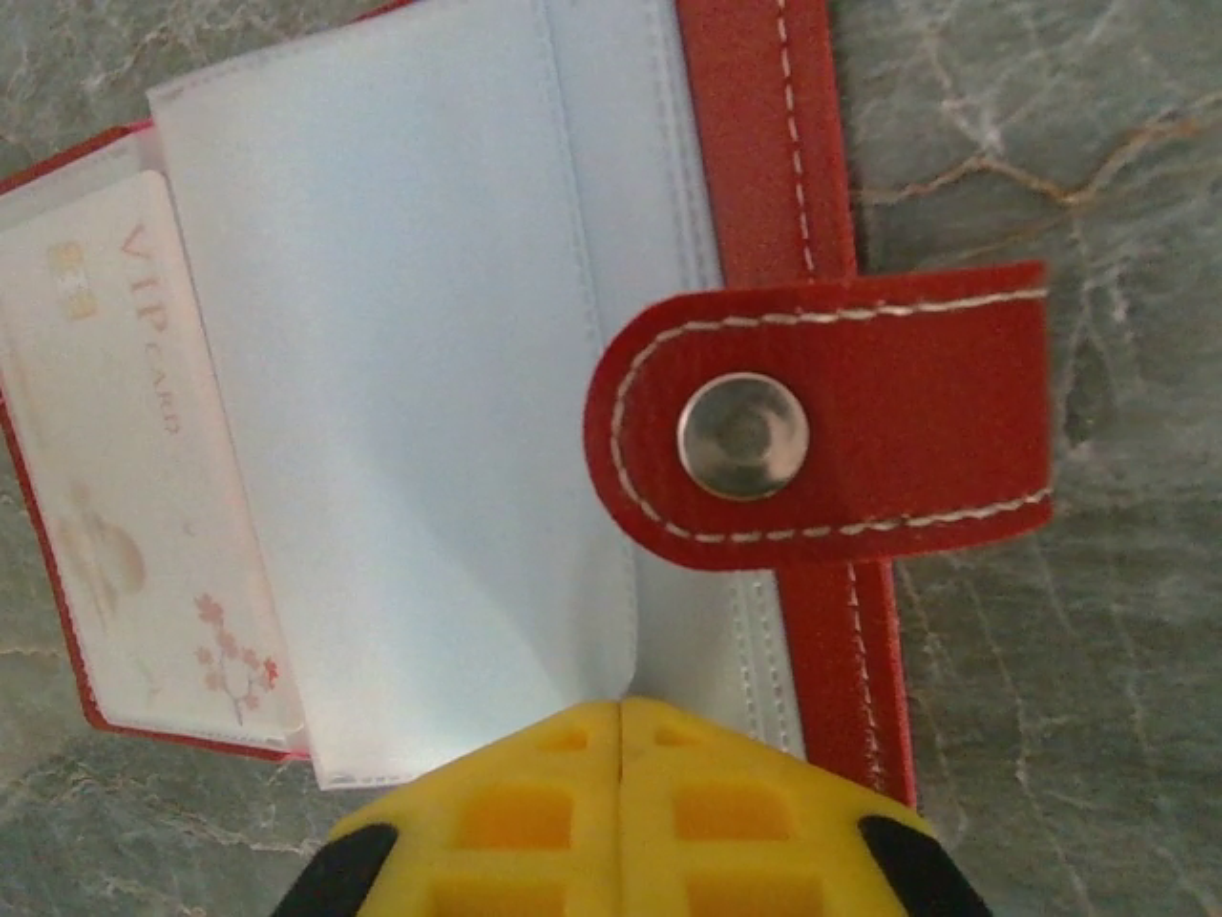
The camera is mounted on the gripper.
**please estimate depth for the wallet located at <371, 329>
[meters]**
approx. 0.093 m

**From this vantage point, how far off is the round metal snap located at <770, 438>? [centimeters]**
approx. 5.9 cm

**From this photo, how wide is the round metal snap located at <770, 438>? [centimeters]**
approx. 1.0 cm

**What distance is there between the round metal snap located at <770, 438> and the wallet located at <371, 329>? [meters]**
approx. 0.057 m

